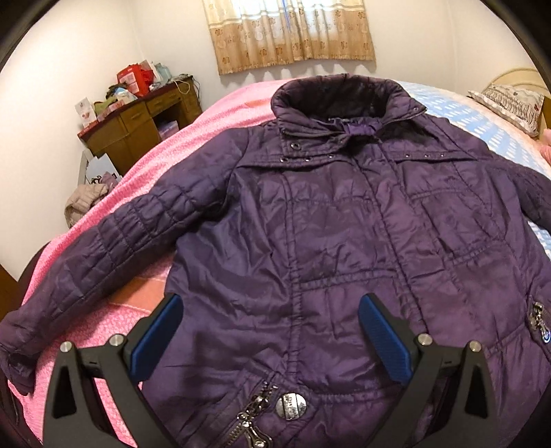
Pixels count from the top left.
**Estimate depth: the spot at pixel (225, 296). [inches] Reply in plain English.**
The distance from the camera to the spot at pixel (225, 296) is 5.4 in.

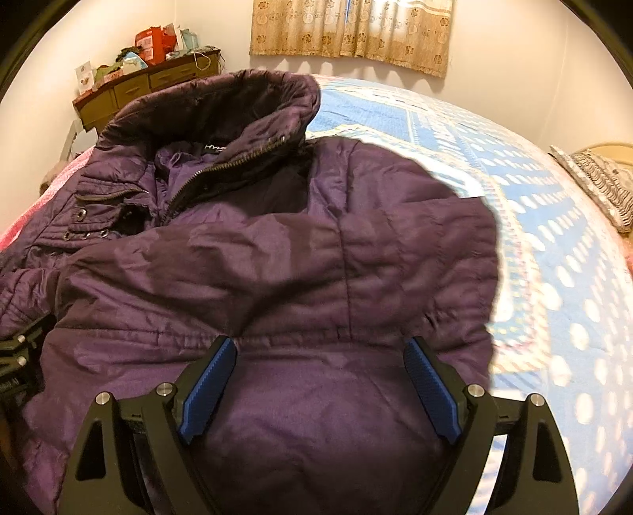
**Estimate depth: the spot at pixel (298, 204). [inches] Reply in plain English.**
The distance from the camera to the spot at pixel (298, 204) is 6.1 in.

